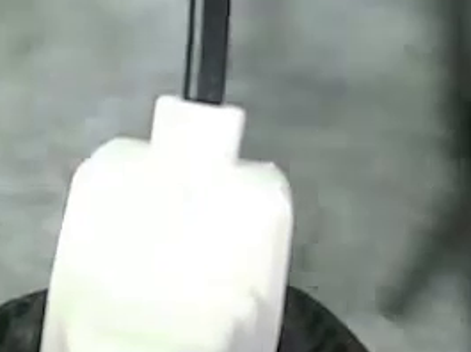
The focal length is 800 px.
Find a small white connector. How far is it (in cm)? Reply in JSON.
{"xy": [173, 248], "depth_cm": 11.1}
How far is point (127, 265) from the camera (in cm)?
11.1
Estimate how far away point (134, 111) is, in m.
0.144
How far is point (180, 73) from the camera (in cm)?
14.3
